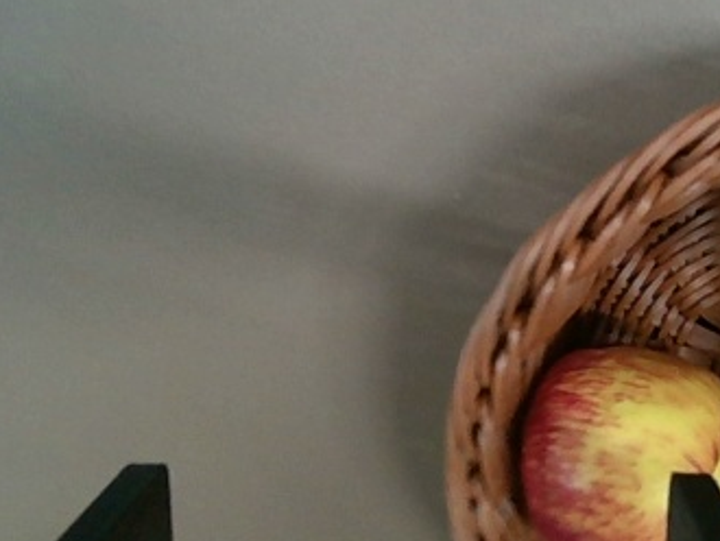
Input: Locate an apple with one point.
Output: 620,465
